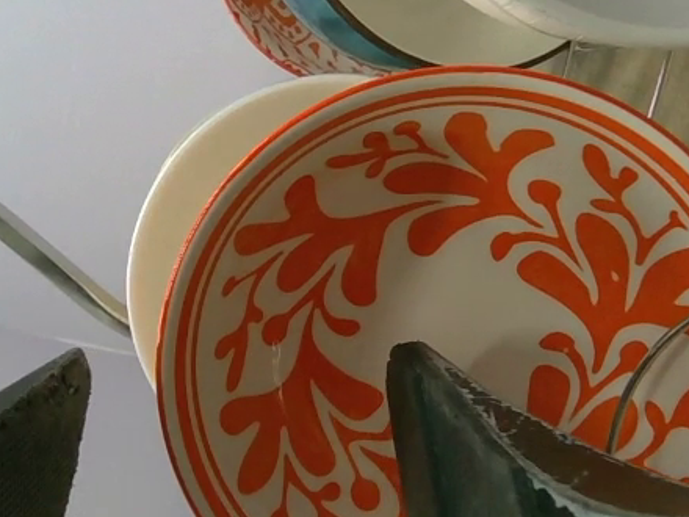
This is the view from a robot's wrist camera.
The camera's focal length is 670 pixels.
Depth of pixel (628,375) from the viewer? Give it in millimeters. Depth: 151 mm.
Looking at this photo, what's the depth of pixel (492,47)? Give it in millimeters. 192 mm, roughly.
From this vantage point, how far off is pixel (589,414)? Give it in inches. 5.9 in, roughly.
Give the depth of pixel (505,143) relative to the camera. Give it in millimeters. 144 mm or so.
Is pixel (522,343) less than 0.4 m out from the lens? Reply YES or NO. YES
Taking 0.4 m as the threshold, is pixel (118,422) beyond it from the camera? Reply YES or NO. YES
